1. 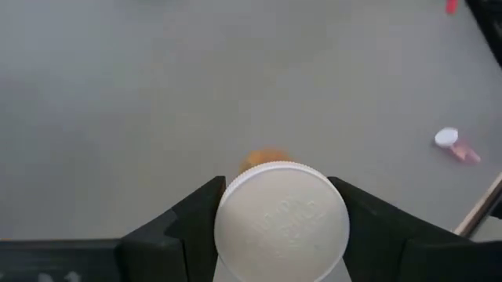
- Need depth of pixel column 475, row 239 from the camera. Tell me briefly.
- I'd estimate 14.6 inches.
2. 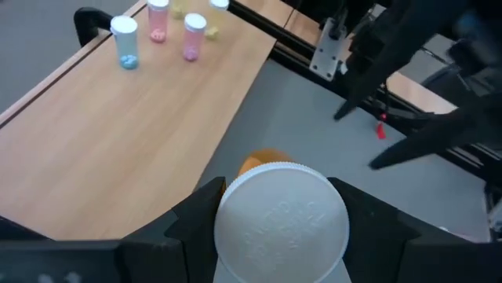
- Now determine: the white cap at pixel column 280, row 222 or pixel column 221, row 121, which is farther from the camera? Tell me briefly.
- Pixel column 221, row 121 is farther.
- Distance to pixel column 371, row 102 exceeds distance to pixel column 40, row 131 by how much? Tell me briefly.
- About 9.3 inches further away.
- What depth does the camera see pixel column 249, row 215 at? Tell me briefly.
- 3.2 inches from the camera.
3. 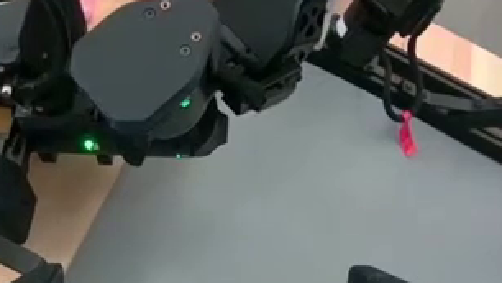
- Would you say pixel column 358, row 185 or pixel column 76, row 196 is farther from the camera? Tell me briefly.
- Pixel column 358, row 185 is deeper.
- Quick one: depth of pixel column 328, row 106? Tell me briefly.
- Its depth is about 23.4 inches.
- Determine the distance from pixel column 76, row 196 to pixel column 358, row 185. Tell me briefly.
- I get 11.4 inches.
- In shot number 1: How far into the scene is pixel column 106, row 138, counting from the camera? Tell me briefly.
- Looks like 9.6 inches.
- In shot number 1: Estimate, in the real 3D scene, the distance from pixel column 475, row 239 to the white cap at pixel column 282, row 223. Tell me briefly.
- Just about 17.6 inches.
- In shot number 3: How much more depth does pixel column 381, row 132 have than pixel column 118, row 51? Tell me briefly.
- 13.3 inches.
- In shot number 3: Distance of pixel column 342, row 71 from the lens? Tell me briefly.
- Pixel column 342, row 71 sits about 24.5 inches away.
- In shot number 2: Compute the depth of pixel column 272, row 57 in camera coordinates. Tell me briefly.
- It's roughly 18.9 inches from the lens.
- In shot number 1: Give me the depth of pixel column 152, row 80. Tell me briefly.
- Around 10.2 inches.
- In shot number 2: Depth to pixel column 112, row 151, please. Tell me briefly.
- Pixel column 112, row 151 sits about 10.9 inches away.
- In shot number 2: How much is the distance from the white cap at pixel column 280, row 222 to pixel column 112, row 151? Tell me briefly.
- approx 10.0 inches
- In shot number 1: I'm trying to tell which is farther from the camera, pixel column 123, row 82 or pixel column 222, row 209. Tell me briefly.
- The more distant is pixel column 123, row 82.
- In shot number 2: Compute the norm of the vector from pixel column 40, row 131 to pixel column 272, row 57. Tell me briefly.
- About 14.6 inches.
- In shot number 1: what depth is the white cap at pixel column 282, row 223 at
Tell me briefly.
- I'd say 3.2 inches.
